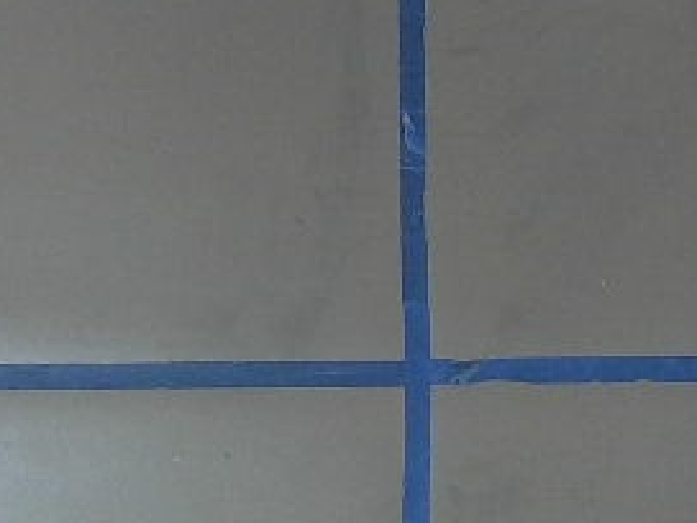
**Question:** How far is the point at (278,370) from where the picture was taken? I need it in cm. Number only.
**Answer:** 45.6

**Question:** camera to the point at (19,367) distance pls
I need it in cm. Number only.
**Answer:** 45.9

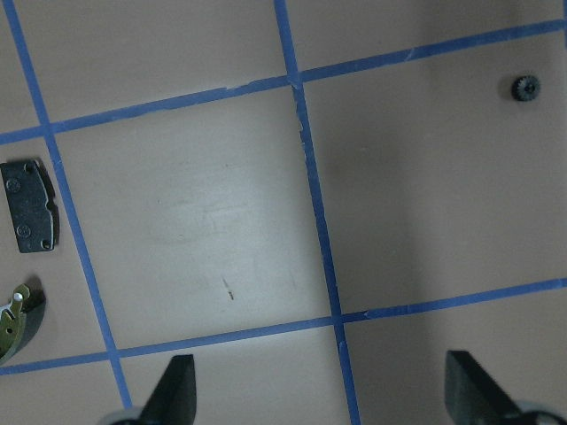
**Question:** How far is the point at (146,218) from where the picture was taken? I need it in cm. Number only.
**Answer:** 40.7

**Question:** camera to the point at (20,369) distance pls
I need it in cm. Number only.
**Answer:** 44.8

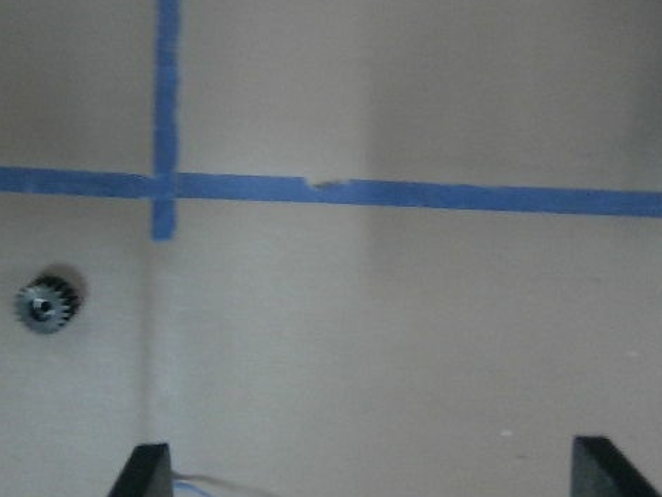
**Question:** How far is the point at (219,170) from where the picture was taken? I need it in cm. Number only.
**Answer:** 27.2

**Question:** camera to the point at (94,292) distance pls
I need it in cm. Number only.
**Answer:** 28.5

